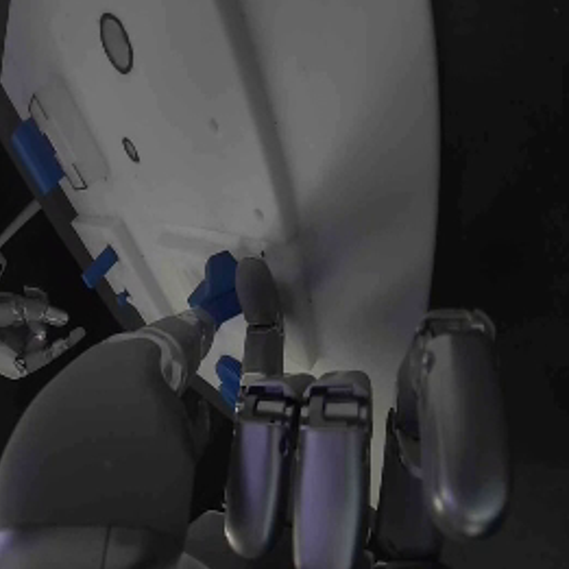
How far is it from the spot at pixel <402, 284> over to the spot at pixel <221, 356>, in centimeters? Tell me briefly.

About 18.6 cm.

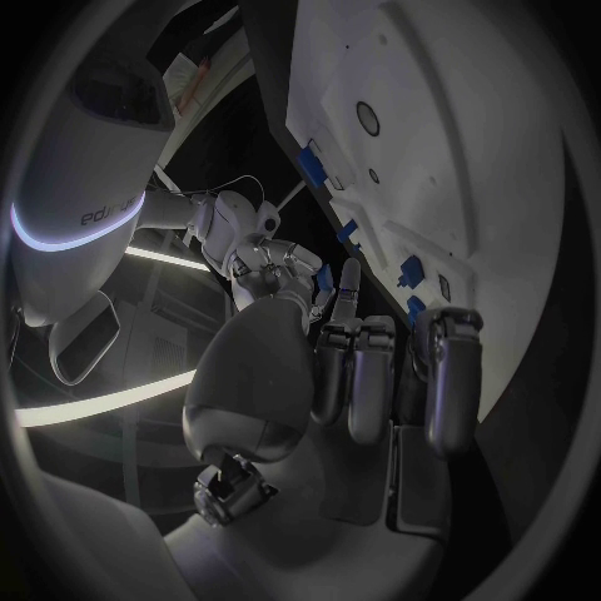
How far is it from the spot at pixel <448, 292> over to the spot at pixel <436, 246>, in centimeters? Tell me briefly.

About 3.3 cm.

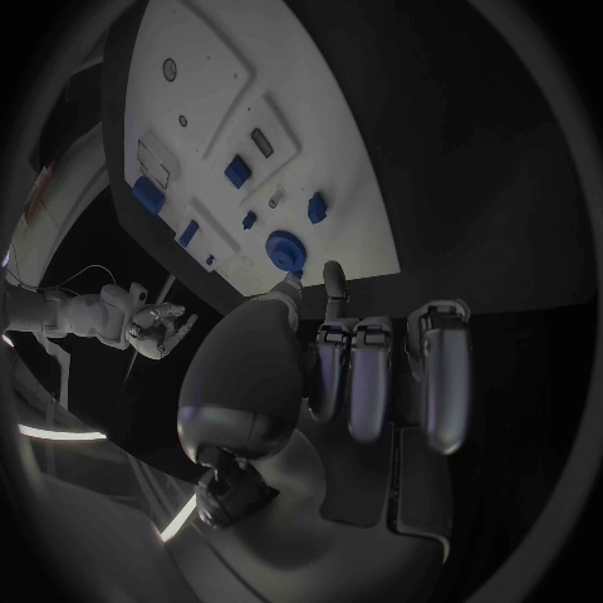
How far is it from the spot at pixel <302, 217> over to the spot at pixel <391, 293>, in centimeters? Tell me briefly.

About 16.1 cm.

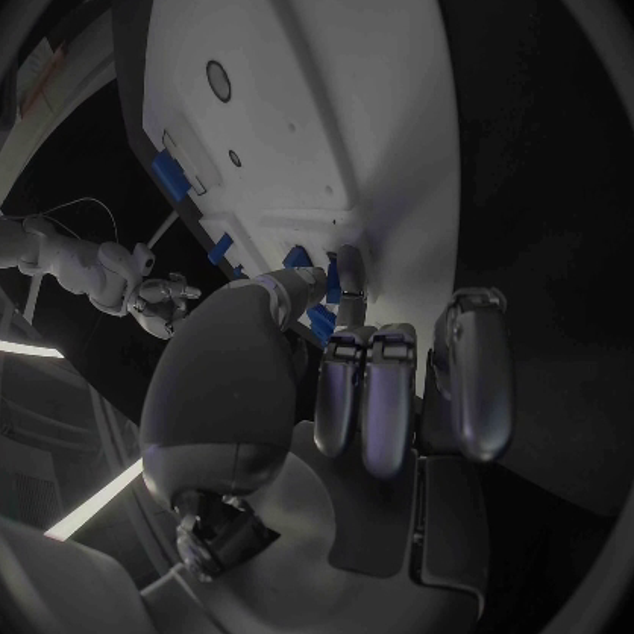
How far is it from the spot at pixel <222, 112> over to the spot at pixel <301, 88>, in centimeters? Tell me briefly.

About 6.9 cm.

